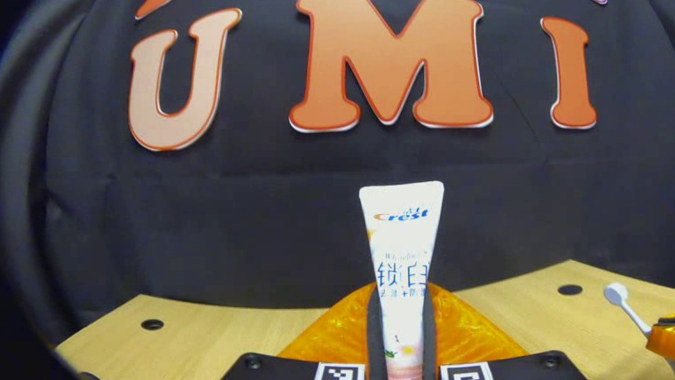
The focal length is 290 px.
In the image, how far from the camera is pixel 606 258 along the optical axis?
1.787 feet

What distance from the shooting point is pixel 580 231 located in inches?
20.85

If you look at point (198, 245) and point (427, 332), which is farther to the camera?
point (198, 245)

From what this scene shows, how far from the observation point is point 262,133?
50.2 cm

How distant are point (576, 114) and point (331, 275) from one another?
707 millimetres

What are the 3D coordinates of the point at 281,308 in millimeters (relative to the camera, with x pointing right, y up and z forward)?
(-137, -296, 578)

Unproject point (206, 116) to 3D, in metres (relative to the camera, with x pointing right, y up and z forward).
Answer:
(-0.262, 0.151, 0.494)

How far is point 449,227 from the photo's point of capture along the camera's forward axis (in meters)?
0.528

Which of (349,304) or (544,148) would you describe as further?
(544,148)

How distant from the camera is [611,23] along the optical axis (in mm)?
412

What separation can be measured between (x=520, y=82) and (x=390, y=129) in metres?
0.317

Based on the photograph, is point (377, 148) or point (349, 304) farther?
point (377, 148)

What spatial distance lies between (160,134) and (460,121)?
61.2 centimetres

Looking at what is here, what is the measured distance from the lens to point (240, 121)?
497mm

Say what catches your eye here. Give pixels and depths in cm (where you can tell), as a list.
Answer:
- desk (190, 352)
- toothpaste (401, 263): 11.7 cm
- toothbrush (625, 306)

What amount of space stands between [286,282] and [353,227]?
198mm

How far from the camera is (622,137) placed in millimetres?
482

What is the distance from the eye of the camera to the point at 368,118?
0.495 meters
